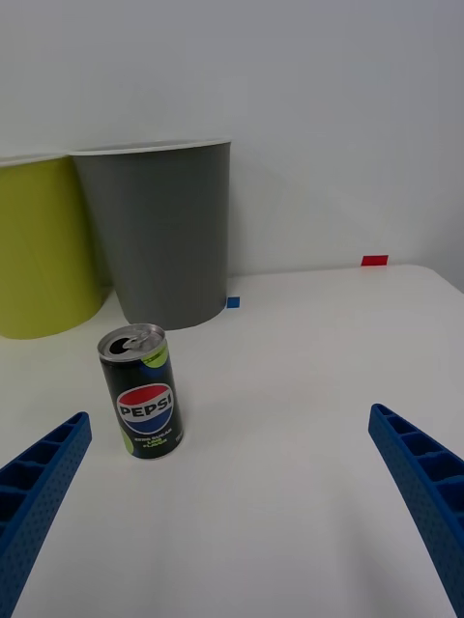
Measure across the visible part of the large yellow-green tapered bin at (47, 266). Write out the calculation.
True span ≈ 23.4 cm
Opposite edges: (50, 155), (50, 333)
Apparent span = 333 − 155 = 178 px
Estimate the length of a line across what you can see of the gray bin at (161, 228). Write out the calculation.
True span ≈ 16.4 cm
Opposite edges: (100, 238), (227, 233)
Apparent span = √((227 − 100)² + (238 − 233)²) = 127 px
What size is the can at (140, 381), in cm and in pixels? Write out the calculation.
True span ≈ 11.1 cm
Opposite edges: (127, 326), (159, 456)
Apparent span = √((159 − 127)² + (456 − 326)²) = 134 px
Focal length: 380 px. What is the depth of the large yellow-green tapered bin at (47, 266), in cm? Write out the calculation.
Depth = focal length × true span / apparent span = 380 × 23.4 / 178 = 50.0 cm
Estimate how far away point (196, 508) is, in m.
0.273
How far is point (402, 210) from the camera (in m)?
0.619
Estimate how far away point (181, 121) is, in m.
0.556
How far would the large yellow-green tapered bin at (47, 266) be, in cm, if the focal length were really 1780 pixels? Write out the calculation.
Depth = focal length × true span / apparent span = 1780 × 23.4 / 178 = 234.0 cm
